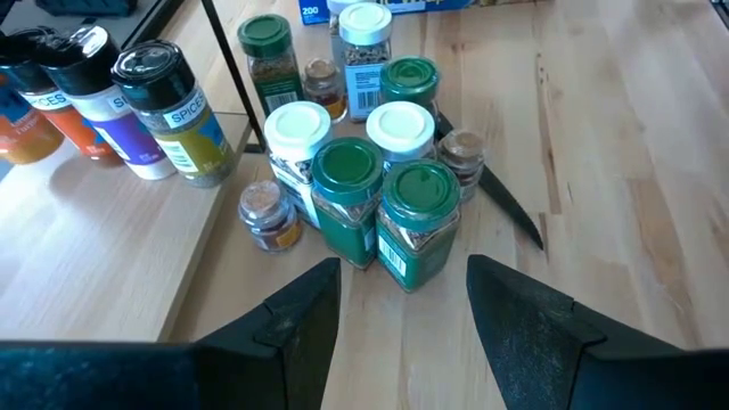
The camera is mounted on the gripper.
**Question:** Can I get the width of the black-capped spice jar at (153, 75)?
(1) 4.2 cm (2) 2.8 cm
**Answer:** (1) 4.2 cm

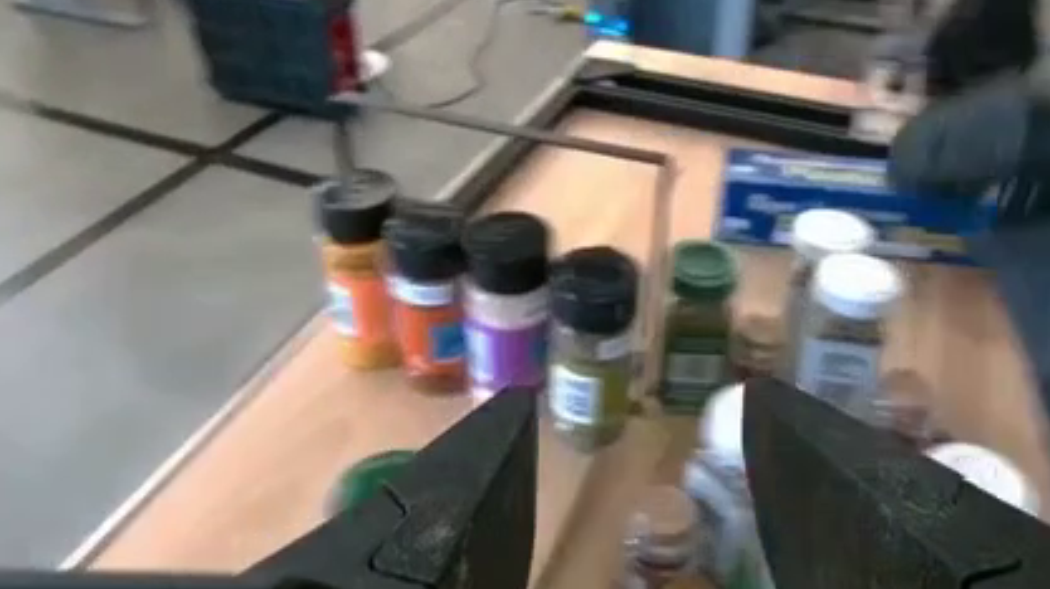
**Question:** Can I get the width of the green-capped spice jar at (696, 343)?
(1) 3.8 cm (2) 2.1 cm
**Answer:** (1) 3.8 cm

